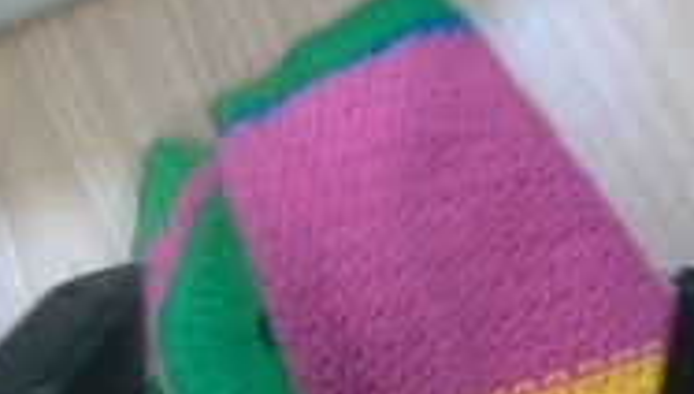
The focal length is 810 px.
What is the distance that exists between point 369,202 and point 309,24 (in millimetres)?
76

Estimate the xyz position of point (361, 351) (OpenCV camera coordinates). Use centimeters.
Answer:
(0.3, 3.0, 15.6)

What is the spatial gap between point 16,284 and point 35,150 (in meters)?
0.035

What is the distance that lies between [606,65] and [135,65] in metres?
0.125

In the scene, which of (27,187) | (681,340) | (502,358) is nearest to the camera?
(681,340)

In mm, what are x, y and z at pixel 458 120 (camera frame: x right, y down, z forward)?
(23, -15, 172)

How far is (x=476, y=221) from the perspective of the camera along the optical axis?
6.48 inches

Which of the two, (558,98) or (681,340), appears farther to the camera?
(558,98)

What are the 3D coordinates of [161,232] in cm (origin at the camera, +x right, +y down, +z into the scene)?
(-4.5, 0.9, 19.4)

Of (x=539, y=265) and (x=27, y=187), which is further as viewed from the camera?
(x=27, y=187)

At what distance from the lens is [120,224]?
0.206 metres

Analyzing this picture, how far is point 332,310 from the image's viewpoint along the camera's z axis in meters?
0.158

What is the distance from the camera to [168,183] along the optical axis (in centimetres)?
20.1

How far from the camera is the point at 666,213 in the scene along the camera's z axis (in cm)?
21.0

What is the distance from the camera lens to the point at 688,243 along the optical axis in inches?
8.18

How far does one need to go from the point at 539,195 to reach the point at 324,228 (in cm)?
4.5

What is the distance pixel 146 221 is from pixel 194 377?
0.152 feet

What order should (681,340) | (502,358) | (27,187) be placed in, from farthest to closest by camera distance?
(27,187), (502,358), (681,340)

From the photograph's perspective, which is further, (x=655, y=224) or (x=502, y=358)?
(x=655, y=224)

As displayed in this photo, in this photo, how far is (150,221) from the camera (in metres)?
0.198

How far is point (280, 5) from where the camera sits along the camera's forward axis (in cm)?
22.3

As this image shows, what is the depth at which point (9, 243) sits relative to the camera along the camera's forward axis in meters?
0.204
